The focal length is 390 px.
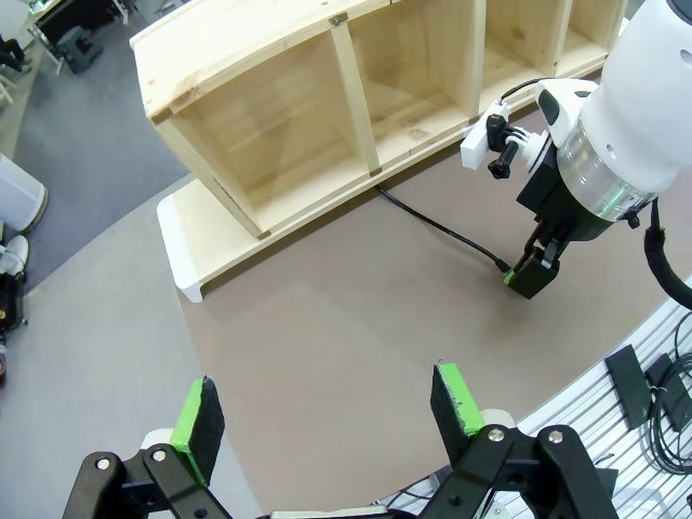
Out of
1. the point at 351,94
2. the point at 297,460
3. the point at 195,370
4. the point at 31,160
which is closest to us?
the point at 351,94

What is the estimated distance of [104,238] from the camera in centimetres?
183.0

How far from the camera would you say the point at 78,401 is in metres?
1.51

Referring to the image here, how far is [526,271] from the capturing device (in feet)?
1.14

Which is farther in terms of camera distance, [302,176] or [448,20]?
[302,176]

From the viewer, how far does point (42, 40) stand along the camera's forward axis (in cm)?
275.2

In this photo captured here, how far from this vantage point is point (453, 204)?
0.59m

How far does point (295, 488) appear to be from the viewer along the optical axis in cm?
48.4

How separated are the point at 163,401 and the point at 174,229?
1.13 metres

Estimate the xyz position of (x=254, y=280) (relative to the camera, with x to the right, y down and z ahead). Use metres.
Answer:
(-0.146, 0.025, 0.618)

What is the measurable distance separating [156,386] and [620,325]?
1621 millimetres

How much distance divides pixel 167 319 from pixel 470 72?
1530mm

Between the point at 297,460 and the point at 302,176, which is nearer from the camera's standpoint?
the point at 297,460

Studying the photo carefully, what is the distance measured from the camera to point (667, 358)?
1.781 feet

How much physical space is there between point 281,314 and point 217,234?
16.3 cm

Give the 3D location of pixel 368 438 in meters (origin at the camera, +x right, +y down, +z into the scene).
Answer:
(0.031, 0.234, 0.495)

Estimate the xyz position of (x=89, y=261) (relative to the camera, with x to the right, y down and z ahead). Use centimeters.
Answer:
(-138.1, -2.2, 179.9)

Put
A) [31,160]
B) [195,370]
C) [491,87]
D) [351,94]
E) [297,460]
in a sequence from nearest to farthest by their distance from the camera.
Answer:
[351,94], [297,460], [491,87], [195,370], [31,160]

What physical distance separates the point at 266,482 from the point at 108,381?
1.44 metres

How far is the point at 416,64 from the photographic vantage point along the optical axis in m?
0.62

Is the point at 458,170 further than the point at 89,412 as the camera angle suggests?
No

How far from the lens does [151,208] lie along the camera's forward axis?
1824 millimetres

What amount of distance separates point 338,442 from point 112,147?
2387 millimetres
